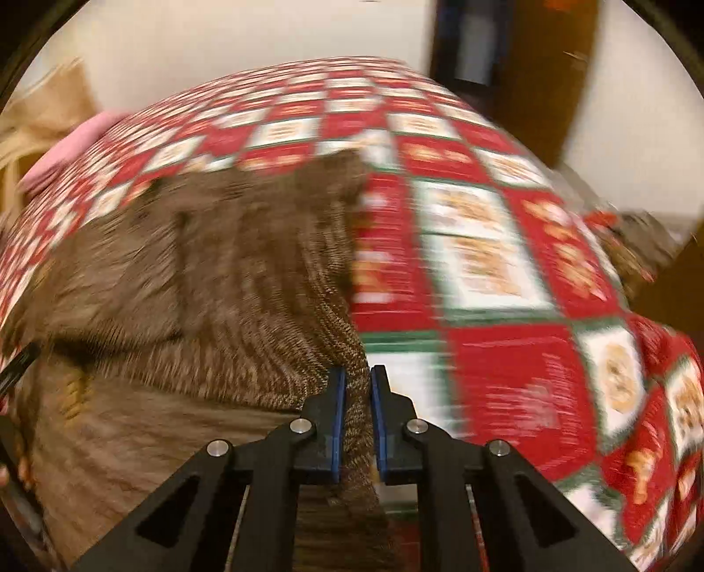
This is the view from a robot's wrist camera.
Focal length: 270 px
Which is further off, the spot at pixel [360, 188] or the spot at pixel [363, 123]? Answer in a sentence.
The spot at pixel [363, 123], it's more distant.
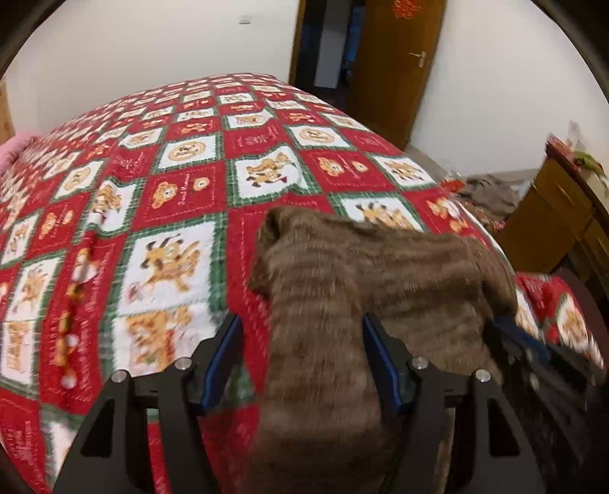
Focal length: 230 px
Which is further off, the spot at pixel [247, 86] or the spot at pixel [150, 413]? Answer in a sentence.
The spot at pixel [247, 86], it's more distant.
